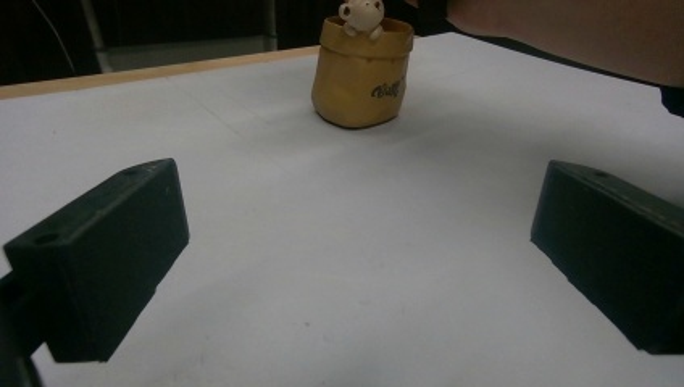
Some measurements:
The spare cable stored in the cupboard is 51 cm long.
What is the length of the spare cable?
51 cm
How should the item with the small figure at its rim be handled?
Grip it gently by its sides and keep it upright so that the figure is not knocked off.
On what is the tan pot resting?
On a white tabletop.
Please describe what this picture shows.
A tan pot with dark lettering and a small pale animal figure at its rim stands on a white table, with two dark gripper fingers in the foreground and a person's arm at the upper right.
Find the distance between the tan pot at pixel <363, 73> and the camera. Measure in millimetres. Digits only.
277
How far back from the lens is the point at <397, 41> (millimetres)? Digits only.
275
